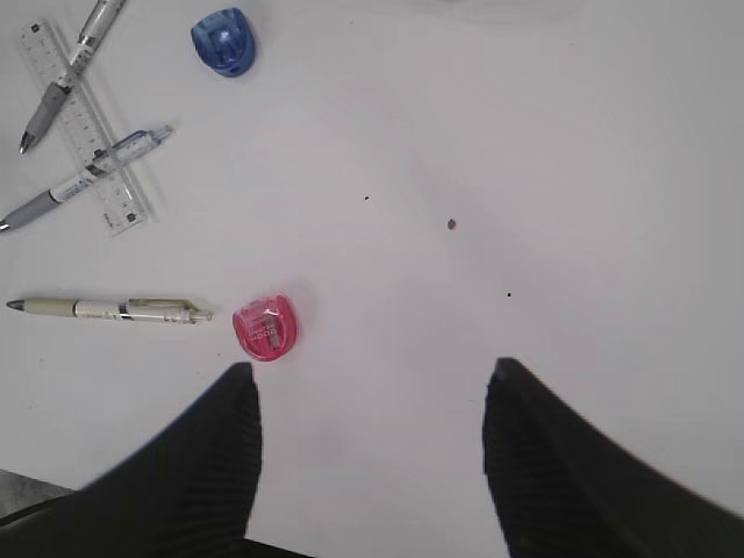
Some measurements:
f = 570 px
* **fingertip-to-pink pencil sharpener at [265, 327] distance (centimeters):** 26
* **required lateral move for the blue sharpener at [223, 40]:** left
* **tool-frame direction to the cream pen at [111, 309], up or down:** down
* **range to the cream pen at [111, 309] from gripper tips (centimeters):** 33
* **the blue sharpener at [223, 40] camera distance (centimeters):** 38
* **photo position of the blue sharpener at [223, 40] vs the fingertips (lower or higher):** higher
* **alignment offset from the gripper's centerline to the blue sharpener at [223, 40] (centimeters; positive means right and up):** [-9, 5]
